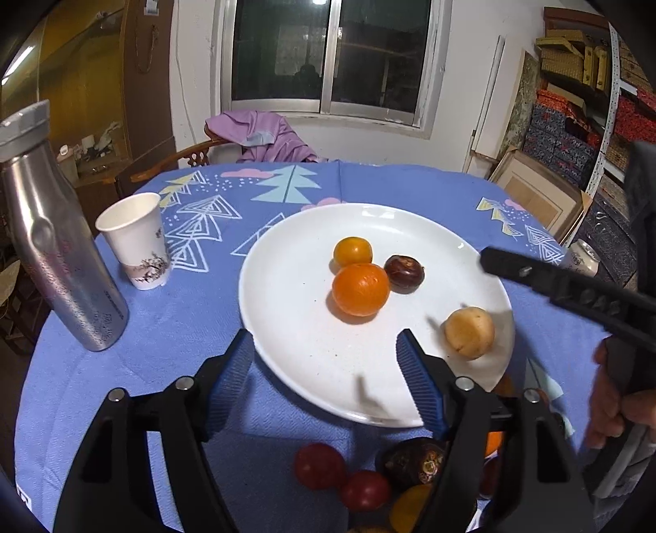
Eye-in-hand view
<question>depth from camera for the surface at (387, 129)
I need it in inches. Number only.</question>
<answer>45.5</answer>
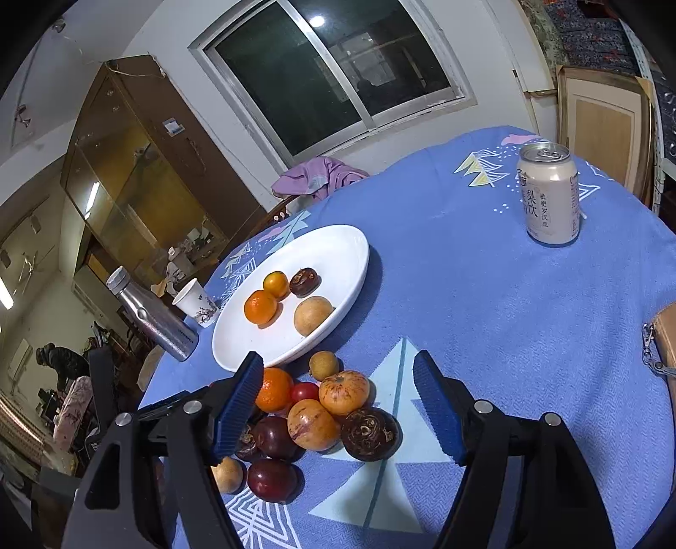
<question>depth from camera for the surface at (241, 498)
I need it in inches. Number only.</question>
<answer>6.8</answer>
